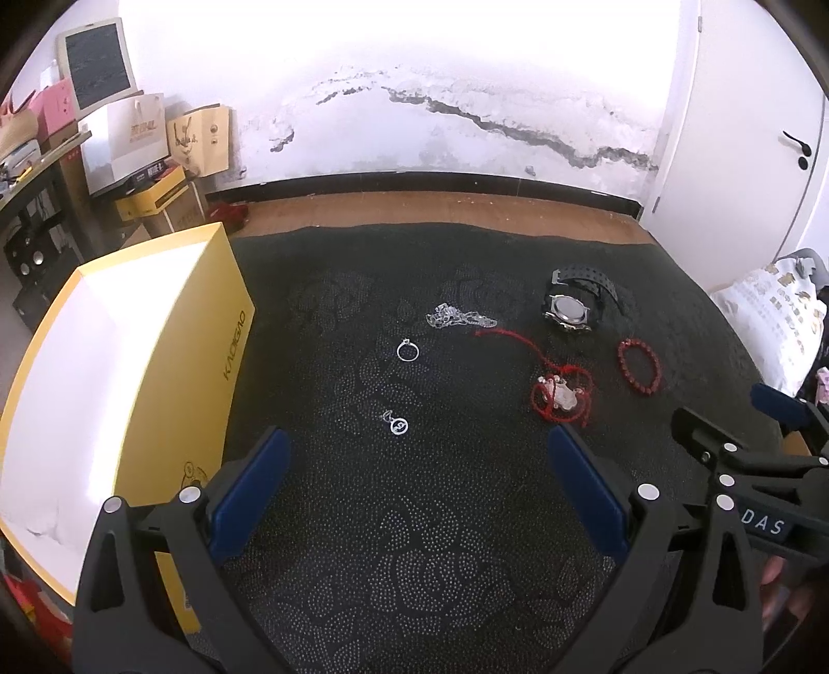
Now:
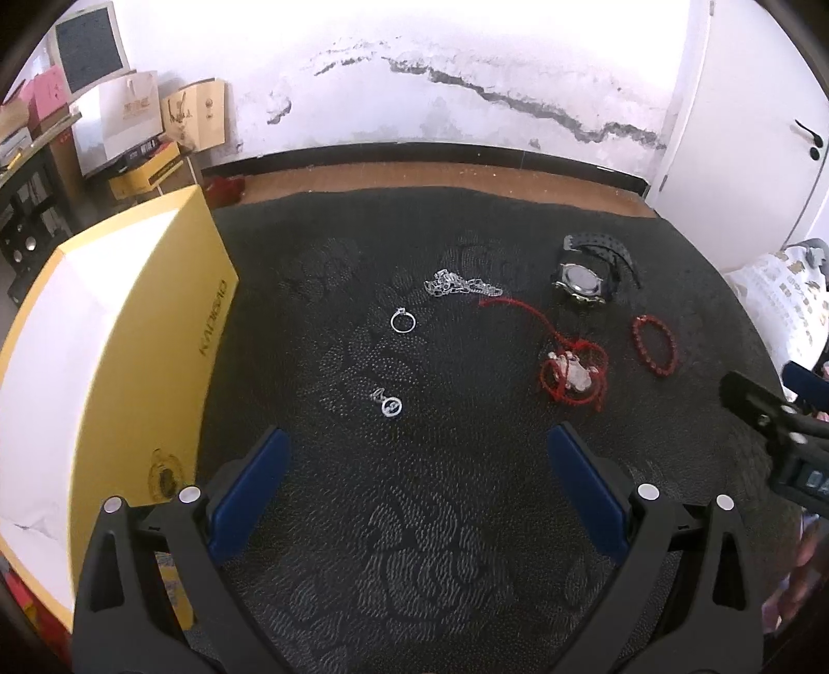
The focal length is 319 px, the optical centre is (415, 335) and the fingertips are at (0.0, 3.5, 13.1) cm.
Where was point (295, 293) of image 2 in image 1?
[309, 323]
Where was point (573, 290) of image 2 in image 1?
[561, 319]
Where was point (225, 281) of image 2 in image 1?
[244, 311]
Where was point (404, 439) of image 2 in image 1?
[410, 454]
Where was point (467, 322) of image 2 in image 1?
[464, 351]
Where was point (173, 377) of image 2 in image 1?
[201, 398]
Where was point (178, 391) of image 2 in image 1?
[205, 410]
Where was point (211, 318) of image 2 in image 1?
[232, 345]
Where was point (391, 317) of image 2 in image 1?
[397, 347]
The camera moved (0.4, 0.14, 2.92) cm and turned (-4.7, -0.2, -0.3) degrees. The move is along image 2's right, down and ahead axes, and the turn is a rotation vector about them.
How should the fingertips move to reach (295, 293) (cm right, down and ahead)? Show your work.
Same point in image 1: (309, 323)
Lens distortion: too large to triangulate
Estimated depth ≈ 26.3 cm
Right of the camera ≈ -10.5 cm
Down from the camera ≈ -3.7 cm
Offset = (right, down, depth) - fingertips = (-10.5, -3.7, 26.3) - (0.0, 3.5, 13.1) = (-10.5, -7.2, 13.2) cm
Would the fingertips close on that exact spot? no
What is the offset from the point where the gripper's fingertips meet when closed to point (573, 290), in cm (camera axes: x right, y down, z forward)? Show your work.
Same point in image 1: (561, 319)
Lens distortion: small
Corrected for the turn = (561, 319) rotated by (4.7, 0.2, 0.3) degrees = (564, 293)
Disparity in x = 564 - 573 = -9 px, too small to triangulate
Estimated depth ≈ 25.4 cm
Right of the camera ≈ 13.9 cm
Down from the camera ≈ -4.0 cm
Offset = (right, down, depth) - fingertips = (13.9, -4.0, 25.4) - (0.0, 3.5, 13.1) = (13.9, -7.5, 12.3) cm
Would the fingertips close on that exact spot? no
